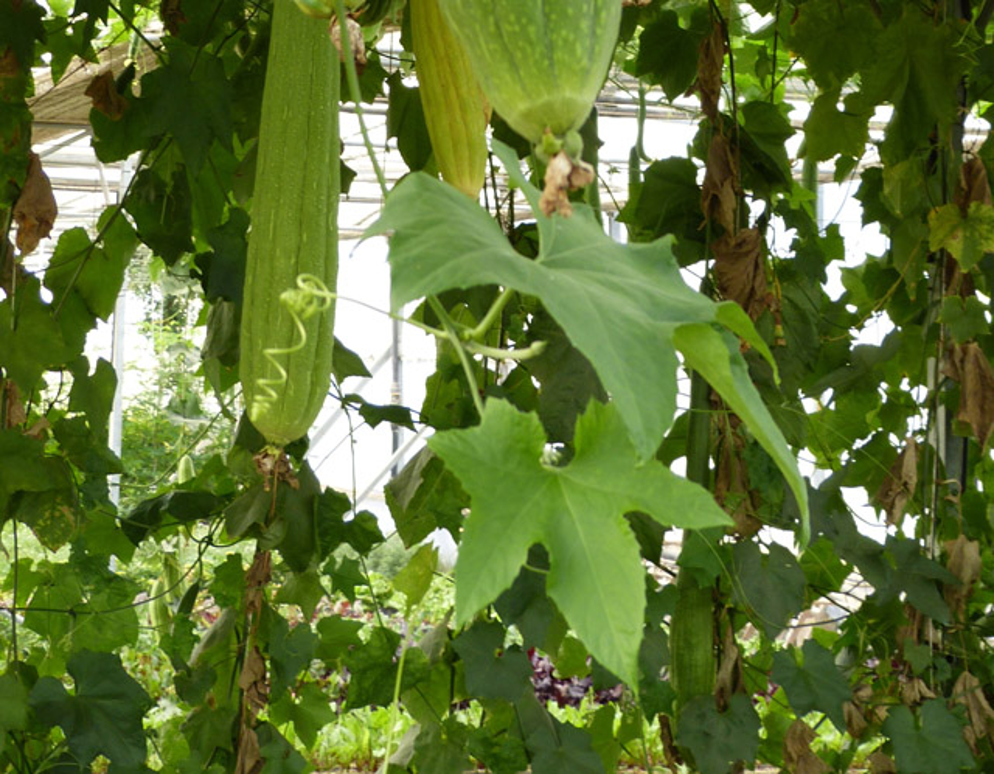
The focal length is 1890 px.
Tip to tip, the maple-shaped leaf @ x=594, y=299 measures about 24.0 centimeters.
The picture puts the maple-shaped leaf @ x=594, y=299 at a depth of 90.1 centimeters.
